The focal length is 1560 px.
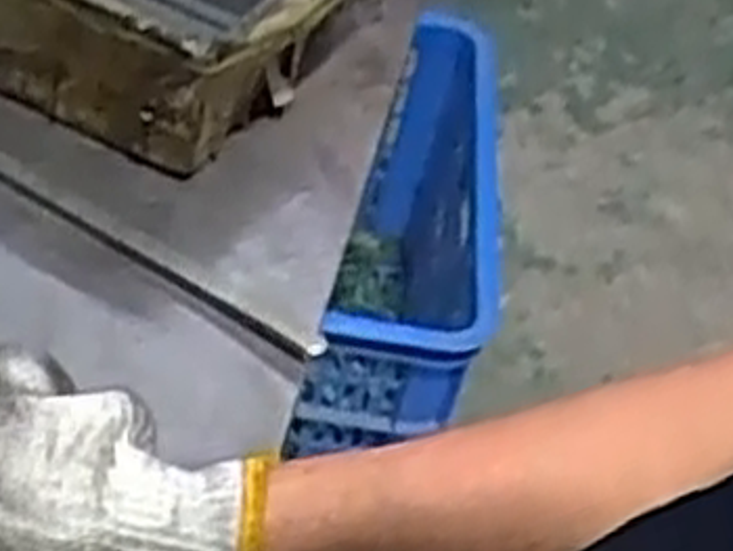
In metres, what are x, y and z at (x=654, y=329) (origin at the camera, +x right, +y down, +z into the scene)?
(0.286, 0.054, 1.599)

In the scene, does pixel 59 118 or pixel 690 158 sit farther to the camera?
pixel 690 158

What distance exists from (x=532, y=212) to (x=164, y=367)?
110.8 centimetres

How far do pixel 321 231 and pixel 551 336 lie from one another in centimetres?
93.1

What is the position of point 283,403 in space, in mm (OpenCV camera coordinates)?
(-31, 47, 582)

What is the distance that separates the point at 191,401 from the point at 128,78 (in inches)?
5.13

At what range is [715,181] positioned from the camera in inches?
70.36

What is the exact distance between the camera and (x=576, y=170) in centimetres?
173.2

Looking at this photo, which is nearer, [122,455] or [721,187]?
[122,455]

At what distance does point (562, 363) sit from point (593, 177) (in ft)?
0.906

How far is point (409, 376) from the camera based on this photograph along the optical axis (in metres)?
1.197

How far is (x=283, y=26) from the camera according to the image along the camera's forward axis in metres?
0.610

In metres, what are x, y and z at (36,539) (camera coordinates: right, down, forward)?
(-0.097, 0.078, 0.458)

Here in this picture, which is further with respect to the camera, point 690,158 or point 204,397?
point 690,158

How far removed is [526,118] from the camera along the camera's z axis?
172.7cm

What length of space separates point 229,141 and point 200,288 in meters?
0.080

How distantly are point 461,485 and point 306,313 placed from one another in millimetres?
141

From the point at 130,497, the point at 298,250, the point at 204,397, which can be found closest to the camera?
the point at 130,497

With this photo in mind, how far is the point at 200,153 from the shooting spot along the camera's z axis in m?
0.630

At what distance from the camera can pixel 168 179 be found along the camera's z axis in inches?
25.00

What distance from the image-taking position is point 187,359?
1.907 feet

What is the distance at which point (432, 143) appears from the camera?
1.363 meters

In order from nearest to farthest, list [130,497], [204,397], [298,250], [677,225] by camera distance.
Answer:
[130,497]
[204,397]
[298,250]
[677,225]
